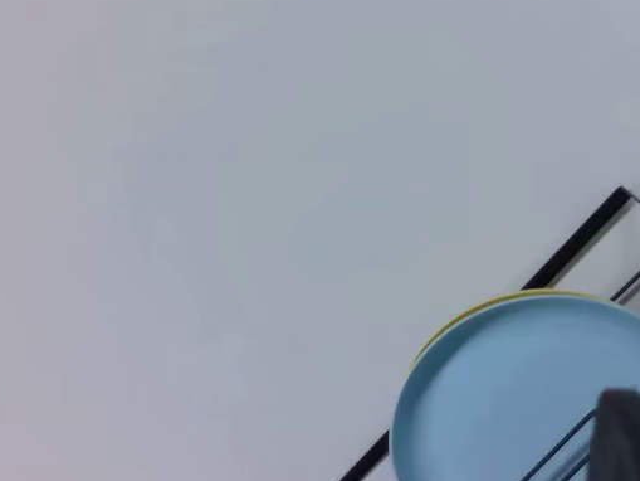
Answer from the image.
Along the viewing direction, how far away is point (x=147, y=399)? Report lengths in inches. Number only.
25.1
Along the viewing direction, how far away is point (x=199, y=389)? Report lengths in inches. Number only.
24.9
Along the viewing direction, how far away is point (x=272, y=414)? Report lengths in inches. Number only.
25.1
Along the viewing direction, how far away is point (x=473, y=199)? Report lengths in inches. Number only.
22.5
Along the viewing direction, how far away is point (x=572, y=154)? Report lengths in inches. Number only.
22.1
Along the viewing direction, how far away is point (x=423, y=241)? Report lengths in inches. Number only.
22.9
